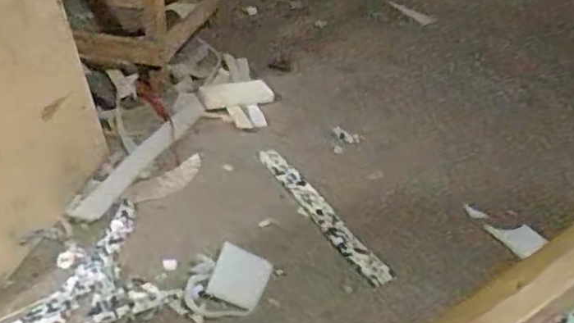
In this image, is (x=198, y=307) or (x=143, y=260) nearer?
(x=198, y=307)

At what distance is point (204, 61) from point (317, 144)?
0.407 m

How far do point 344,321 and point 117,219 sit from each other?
1.523 ft

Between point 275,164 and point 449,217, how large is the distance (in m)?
0.413

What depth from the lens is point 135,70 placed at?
1.641m

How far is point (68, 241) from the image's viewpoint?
3.657 feet

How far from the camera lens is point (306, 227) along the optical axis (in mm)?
1243

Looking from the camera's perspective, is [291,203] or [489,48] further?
[489,48]

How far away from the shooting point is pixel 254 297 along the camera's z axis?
1036 millimetres

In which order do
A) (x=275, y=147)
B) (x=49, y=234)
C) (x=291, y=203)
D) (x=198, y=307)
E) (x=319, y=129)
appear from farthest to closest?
(x=319, y=129), (x=275, y=147), (x=291, y=203), (x=49, y=234), (x=198, y=307)

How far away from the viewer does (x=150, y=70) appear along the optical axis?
5.408 ft

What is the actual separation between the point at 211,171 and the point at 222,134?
13.5 cm

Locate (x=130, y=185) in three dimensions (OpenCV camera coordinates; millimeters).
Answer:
(-328, 51, 1314)

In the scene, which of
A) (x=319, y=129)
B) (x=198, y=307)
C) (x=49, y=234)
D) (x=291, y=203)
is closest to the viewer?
(x=198, y=307)

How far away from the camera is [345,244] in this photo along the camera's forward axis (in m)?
1.192

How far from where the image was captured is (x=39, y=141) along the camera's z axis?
112.0cm

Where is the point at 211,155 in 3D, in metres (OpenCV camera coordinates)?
(-0.171, -0.014, 1.430)

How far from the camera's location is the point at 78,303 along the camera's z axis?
99.4cm

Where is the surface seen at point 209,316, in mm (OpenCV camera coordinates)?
(-123, 246, 1010)

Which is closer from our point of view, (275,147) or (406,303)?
(406,303)

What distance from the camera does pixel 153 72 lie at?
164.5 cm

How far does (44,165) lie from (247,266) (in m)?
0.414

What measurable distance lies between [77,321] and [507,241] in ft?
2.702
